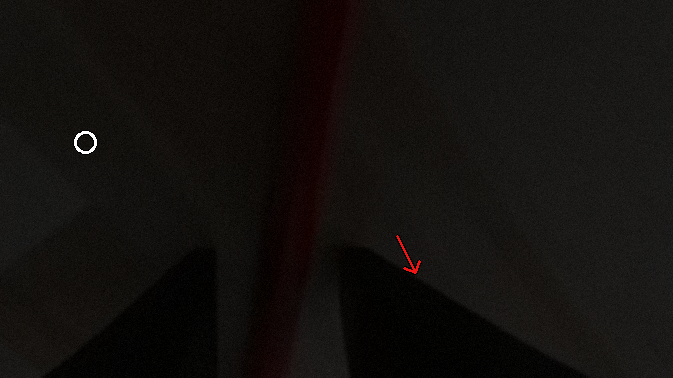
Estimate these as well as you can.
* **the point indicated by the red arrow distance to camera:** 11 cm
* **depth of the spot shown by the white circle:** 9 cm
